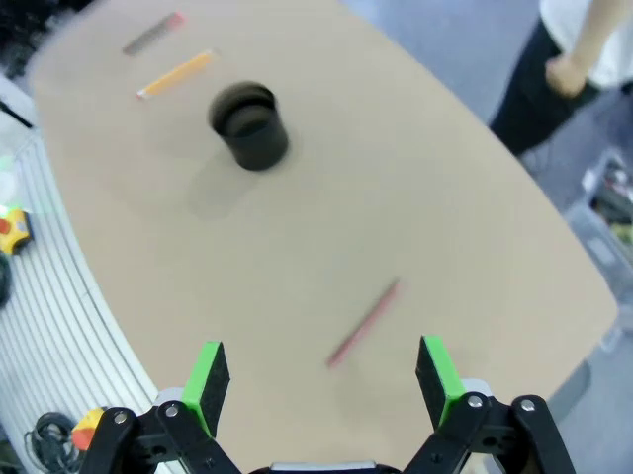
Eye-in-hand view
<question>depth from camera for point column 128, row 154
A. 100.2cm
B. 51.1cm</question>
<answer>B.</answer>
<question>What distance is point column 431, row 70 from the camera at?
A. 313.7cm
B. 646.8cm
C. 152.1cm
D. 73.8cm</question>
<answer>C.</answer>
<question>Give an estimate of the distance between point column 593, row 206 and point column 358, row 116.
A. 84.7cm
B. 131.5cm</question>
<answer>B.</answer>
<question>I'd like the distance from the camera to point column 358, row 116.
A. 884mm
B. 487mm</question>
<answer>B.</answer>
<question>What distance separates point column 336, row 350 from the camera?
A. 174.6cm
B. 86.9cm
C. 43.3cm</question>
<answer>C.</answer>
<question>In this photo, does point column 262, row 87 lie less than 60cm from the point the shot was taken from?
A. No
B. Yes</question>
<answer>B.</answer>
